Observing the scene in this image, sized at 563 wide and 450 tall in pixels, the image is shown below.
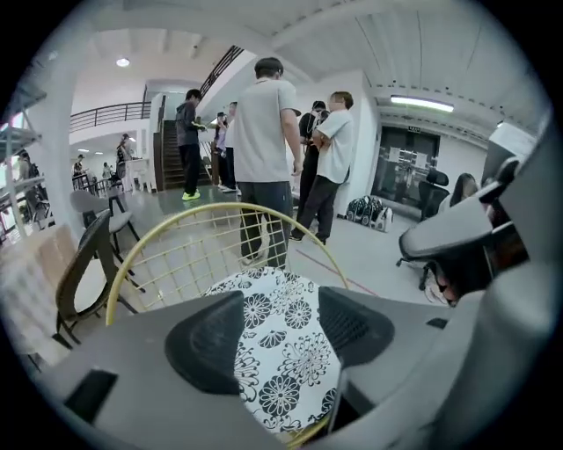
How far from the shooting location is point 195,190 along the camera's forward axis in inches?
70.81

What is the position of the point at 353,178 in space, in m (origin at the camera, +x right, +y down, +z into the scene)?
(1.228, -0.734, 2.021)

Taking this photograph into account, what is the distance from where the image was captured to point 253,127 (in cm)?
60.2

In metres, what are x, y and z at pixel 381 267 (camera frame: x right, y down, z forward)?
(1.039, 0.471, 1.135)

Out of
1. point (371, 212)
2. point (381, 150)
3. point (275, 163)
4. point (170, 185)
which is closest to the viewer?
point (275, 163)

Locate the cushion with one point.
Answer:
(281, 351)

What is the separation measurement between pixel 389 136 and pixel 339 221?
142.88 inches

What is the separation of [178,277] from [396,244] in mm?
2607

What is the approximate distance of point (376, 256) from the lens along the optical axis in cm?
131.5

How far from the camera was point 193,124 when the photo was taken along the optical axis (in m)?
1.303

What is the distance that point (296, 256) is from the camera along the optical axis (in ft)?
4.190

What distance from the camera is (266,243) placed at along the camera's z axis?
144.6 cm

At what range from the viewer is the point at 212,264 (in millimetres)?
1069

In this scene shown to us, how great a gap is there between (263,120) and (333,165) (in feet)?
2.347

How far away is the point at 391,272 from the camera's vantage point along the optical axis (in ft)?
3.463

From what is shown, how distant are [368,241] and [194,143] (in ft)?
8.885

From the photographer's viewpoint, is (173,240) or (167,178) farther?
(167,178)

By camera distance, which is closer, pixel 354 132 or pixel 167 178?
pixel 354 132
